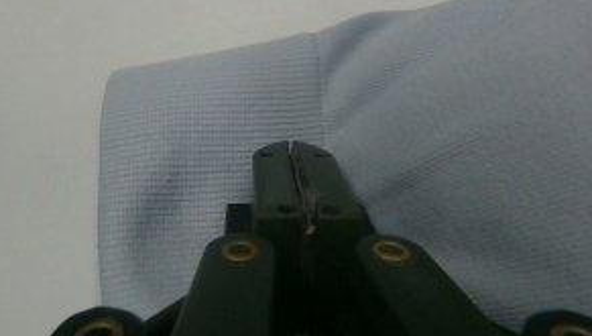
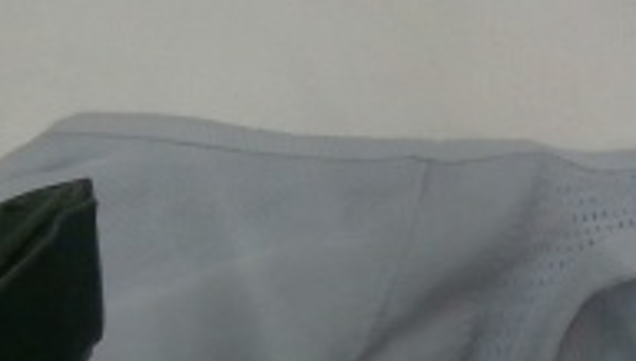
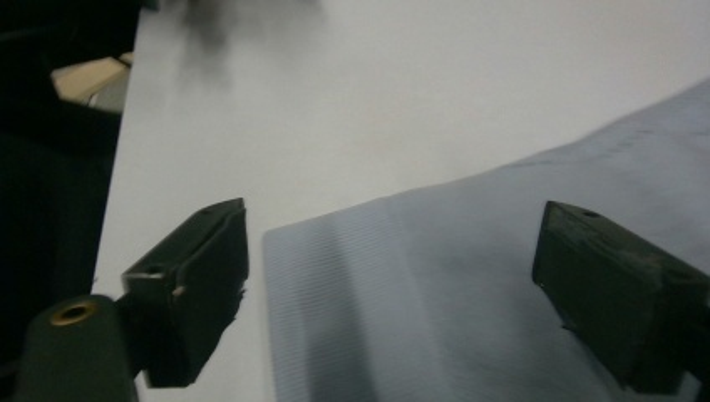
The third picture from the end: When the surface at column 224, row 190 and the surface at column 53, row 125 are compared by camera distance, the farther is the surface at column 53, row 125.
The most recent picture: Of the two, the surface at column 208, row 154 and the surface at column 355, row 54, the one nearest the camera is the surface at column 208, row 154.
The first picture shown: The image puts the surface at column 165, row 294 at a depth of 9 cm.
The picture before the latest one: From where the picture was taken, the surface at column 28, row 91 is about 24 cm away.
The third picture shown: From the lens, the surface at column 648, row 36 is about 23 cm away.
